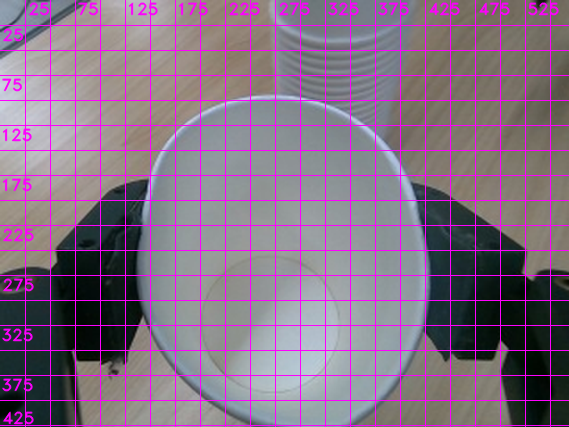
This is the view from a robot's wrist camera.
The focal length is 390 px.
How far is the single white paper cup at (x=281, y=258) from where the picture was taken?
Somewhere near 13.8 centimetres.
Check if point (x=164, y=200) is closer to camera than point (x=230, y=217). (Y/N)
Y
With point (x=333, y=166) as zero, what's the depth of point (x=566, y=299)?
About -4.0 centimetres.
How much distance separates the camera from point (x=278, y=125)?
Point (x=278, y=125) sits about 10.3 centimetres away.
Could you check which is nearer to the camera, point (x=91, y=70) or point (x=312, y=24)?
It looks like point (x=312, y=24) is nearer.
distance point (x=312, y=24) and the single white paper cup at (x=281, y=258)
About 11.3 centimetres apart.
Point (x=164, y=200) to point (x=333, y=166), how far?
The distance is about 4.6 centimetres.
